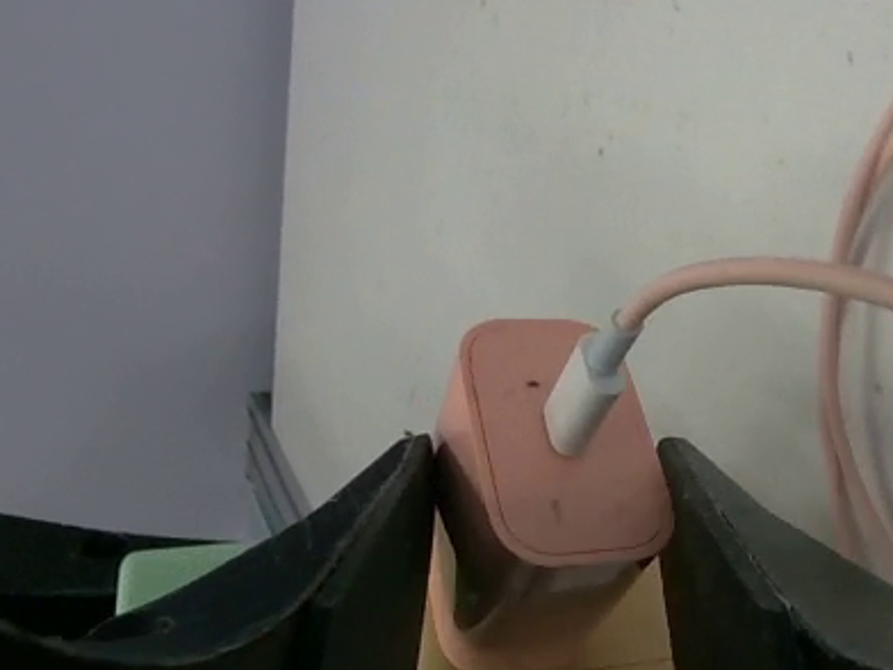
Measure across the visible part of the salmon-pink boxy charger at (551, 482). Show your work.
Real size ≈ 5.7 cm
Edges: (551, 320), (551, 668)
Apparent size = 668 − 320 = 348 px
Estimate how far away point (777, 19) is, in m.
0.202
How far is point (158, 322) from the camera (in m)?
0.638
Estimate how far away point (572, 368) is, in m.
0.124
